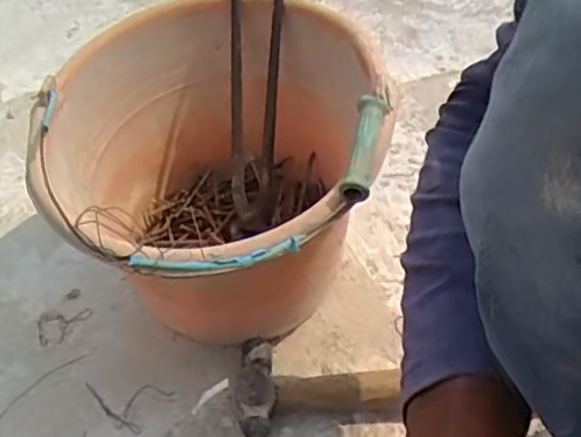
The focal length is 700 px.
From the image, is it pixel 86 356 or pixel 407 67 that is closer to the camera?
pixel 86 356

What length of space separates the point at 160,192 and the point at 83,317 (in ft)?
0.46

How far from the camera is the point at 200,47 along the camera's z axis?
2.034 feet

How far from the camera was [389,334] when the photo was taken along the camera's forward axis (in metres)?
0.60

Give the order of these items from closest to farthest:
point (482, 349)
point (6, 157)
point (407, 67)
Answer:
point (482, 349) → point (6, 157) → point (407, 67)

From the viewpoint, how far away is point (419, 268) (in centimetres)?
33.3

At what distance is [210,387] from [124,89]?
264 millimetres

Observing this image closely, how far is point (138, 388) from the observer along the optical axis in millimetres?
572

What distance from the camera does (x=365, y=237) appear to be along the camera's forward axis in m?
0.66

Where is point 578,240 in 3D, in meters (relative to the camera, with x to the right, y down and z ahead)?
(0.068, 0.005, 0.172)

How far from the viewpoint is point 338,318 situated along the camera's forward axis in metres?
0.62

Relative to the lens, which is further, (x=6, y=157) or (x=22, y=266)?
(x=6, y=157)

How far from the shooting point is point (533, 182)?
177 mm

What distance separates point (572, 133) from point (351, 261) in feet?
1.60

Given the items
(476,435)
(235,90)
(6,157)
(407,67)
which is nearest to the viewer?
(476,435)

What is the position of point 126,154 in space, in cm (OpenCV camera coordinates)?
(-15.0, -5.8, 62.5)

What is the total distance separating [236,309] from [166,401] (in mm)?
97

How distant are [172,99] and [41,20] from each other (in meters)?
0.37

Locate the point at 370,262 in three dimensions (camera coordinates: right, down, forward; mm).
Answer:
(73, 40, 655)

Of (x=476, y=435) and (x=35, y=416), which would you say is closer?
(x=476, y=435)

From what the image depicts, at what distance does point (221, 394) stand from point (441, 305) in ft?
1.00

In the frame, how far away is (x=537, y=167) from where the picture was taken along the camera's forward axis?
176 millimetres

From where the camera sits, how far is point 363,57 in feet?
1.74
